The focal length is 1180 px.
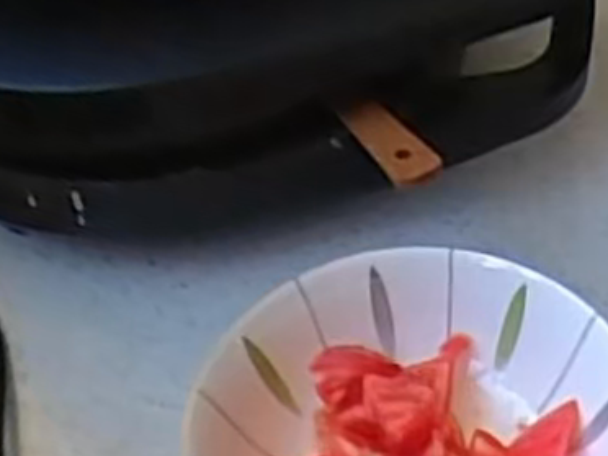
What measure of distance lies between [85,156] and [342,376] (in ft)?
0.505

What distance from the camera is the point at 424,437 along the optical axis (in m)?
0.476

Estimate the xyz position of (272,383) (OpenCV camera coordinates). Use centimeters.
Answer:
(-1.4, 6.7, 50.6)

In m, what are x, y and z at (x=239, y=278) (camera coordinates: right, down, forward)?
(-0.033, 0.026, 0.598)

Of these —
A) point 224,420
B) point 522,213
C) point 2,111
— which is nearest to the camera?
point 224,420

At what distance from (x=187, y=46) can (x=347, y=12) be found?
7.4 cm

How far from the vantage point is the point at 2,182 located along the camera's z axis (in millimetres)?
564

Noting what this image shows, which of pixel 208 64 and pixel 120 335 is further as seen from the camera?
pixel 120 335

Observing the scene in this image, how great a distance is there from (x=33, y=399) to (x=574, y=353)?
25.1 cm

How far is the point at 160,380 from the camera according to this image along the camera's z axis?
1.832ft

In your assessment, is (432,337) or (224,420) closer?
(224,420)

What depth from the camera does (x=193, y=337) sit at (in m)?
0.572

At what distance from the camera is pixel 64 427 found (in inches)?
21.48

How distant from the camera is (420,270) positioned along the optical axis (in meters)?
0.523

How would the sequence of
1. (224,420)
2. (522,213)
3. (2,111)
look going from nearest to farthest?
(224,420) → (2,111) → (522,213)

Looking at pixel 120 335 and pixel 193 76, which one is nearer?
pixel 193 76

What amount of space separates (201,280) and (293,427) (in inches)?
4.58

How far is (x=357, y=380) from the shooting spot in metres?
0.507

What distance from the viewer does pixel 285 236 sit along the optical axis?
1.986ft

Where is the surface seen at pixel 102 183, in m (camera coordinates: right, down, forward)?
(-0.093, -0.020, 0.546)

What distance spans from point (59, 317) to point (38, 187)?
7.5 centimetres

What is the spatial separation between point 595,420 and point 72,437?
23.5 centimetres

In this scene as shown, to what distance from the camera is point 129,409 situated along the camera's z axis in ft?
1.803
